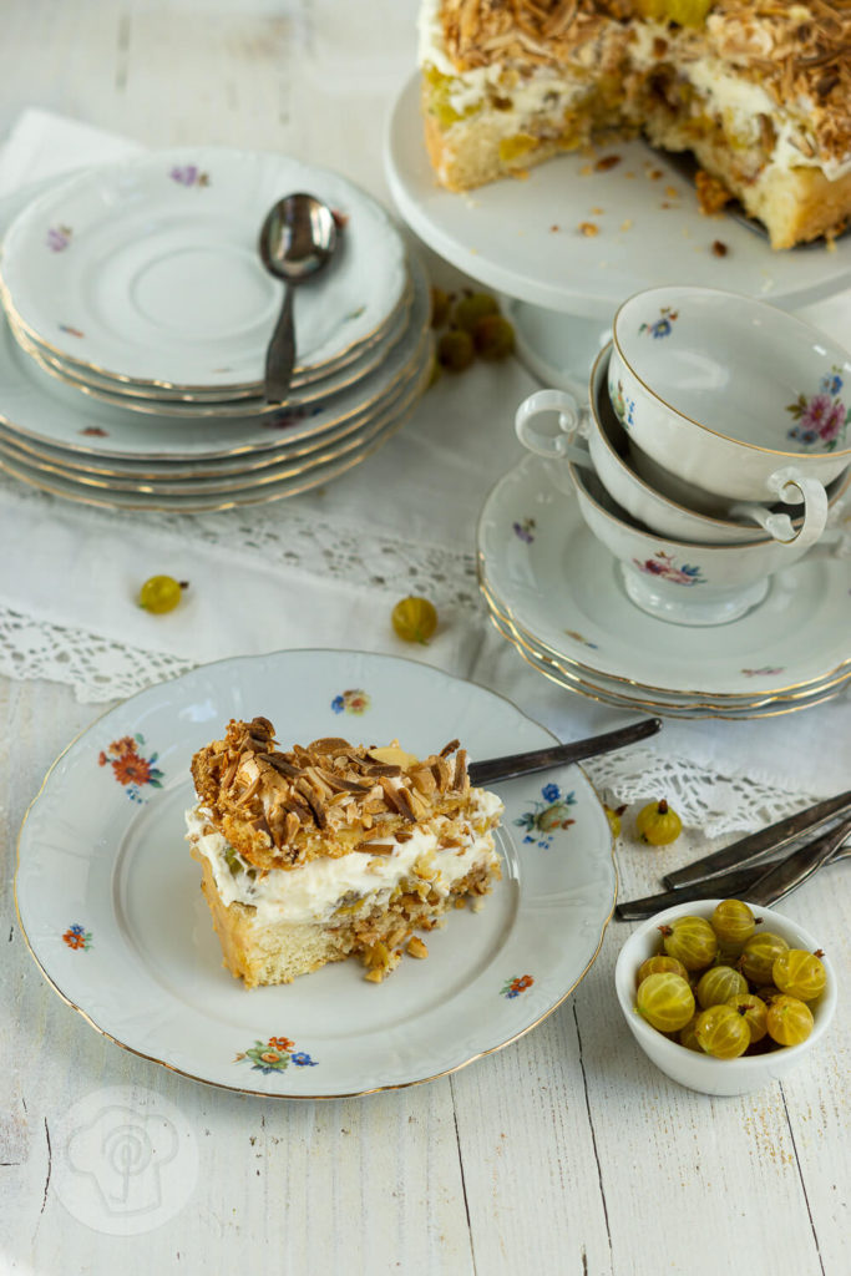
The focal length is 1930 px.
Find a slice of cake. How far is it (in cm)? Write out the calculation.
Location: (334, 850)
Edge pixels: (192, 852), (492, 845)
Span in the image = √((492 − 192)² + (852 − 845)²) = 300 px
Physical span ≈ 9.5 cm
Depth = focal length × physical span ÷ span in the image = 1930 × 9.5 ÷ 300 = 61.1 cm
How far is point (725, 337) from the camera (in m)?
0.726
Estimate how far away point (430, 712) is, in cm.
67.6
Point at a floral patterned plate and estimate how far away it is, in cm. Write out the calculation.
Location: (332, 1013)
Edge pixels: (20, 875), (613, 901)
Span in the image = √((613 − 20)² + (901 − 875)²) = 594 px
Physical span ≈ 19.3 cm
Depth = focal length × physical span ÷ span in the image = 1930 × 19.3 ÷ 594 = 62.7 cm
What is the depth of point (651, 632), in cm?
72.0
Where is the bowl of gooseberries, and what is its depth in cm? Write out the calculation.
Location: (725, 995)
Edge pixels: (616, 973), (832, 1014)
Span in the image = √((832 − 616)² + (1014 − 973)²) = 220 px
Physical span ≈ 6.8 cm
Depth = focal length × physical span ÷ span in the image = 1930 × 6.8 ÷ 220 = 59.7 cm
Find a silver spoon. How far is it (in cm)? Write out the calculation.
Location: (293, 264)
Edge pixels: (272, 403), (305, 196)
Span in the image = √((305 − 272)² + (403 − 196)²) = 210 px
Physical span ≈ 9.1 cm
Depth = focal length × physical span ÷ span in the image = 1930 × 9.1 ÷ 210 = 83.6 cm
